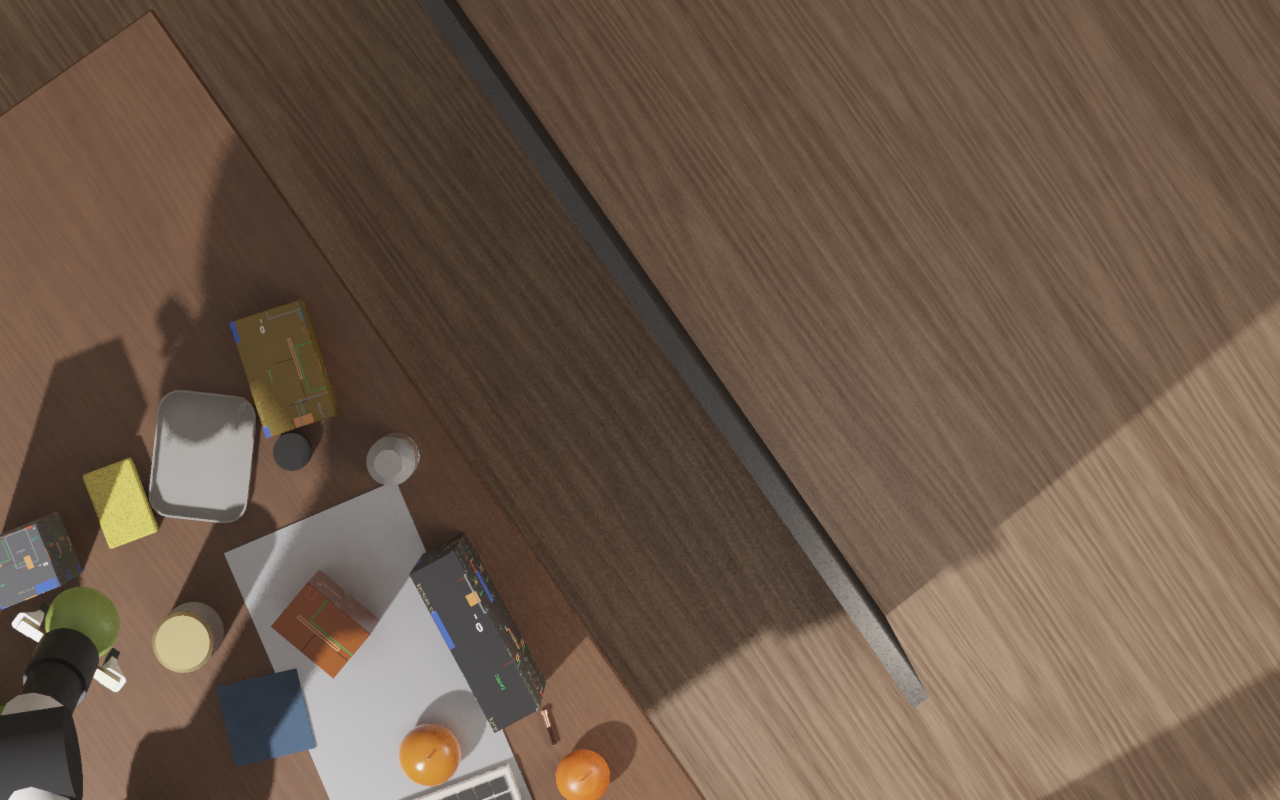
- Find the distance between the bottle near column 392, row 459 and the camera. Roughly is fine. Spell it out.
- four hundred seventy-four centimetres
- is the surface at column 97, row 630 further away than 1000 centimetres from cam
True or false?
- false
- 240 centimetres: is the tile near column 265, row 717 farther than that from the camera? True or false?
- true
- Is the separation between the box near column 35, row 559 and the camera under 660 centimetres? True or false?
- true
